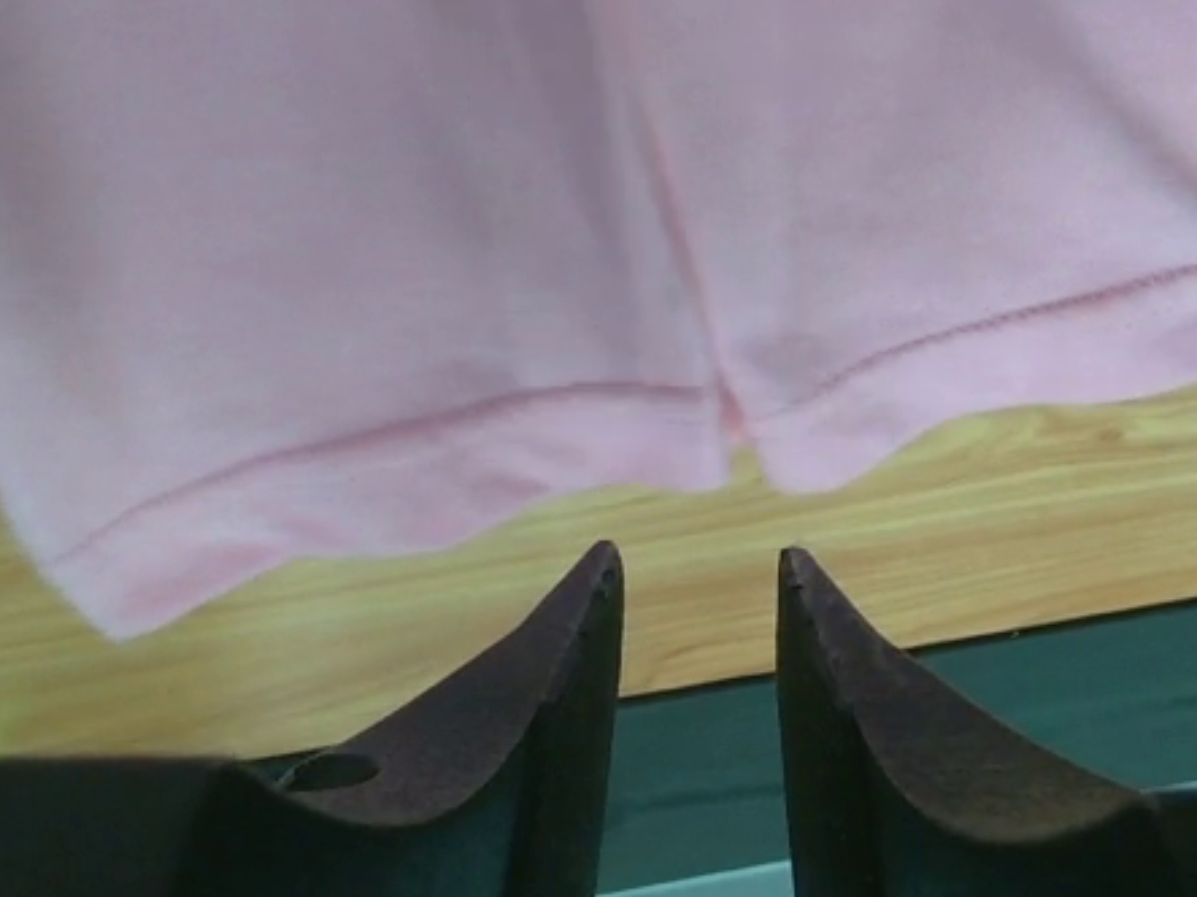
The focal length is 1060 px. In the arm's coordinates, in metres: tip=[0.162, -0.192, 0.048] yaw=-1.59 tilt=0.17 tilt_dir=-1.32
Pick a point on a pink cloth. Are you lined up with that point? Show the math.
Pink cloth: at (347, 160)
Spot straight below the gripper: (657, 367)
Error right in the picture ≈ -0.041 m
Error up in the picture ≈ 0.045 m
Picture right, in the arm's axes = (cos(yaw), sin(yaw)) = (cos(-1.59), sin(-1.59)) = (-0.019, -1.000)
Picture up, in the arm's axes = (-sin(yaw), cos(yaw)) = (1.000, -0.019)
Move = error right × picture right + error up × picture up = -0.041 × (-0.019, -1.000) + 0.045 × (1.000, -0.019) = (0.046, 0.040) m
Goal = tip + move = (0.162, -0.192) + (0.046, 0.040) = (0.208, -0.152) m
Length of the move = √(0.046² + 0.040²) = 0.061 m
Lined up (within 0.02 m)? 0.061 ≥ 0.02, so no
